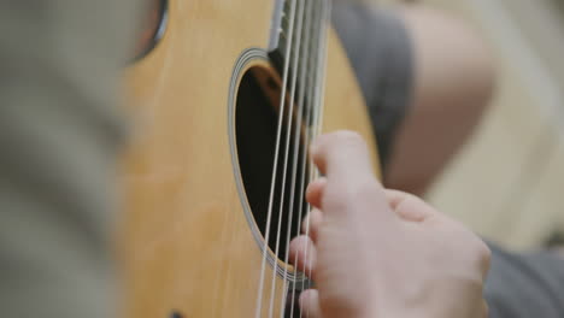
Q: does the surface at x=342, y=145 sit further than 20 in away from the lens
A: no
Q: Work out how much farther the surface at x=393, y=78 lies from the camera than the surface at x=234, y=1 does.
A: 7.2 in
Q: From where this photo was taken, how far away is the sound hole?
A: 17.2 in
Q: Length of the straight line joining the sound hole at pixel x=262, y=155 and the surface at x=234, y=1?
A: 2.9 in
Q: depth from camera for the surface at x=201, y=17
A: 15.1 in
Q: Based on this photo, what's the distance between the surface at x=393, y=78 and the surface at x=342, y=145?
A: 8.5 in
